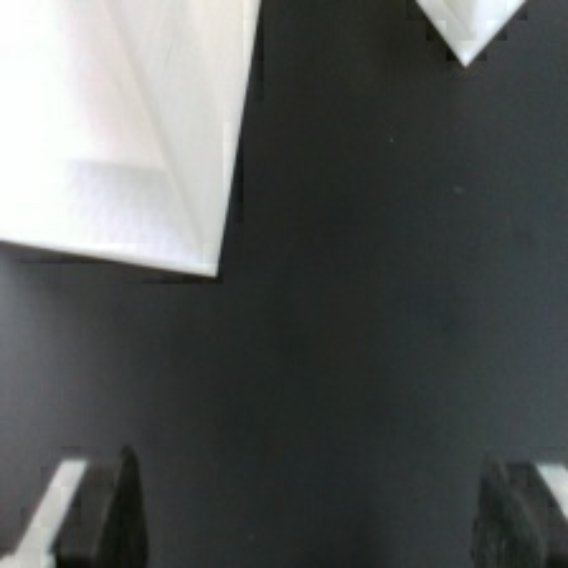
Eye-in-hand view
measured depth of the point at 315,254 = 155 mm
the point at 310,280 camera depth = 152 mm
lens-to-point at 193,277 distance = 160 mm
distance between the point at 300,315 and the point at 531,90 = 106 mm
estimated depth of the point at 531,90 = 160 mm
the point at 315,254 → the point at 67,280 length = 104 mm
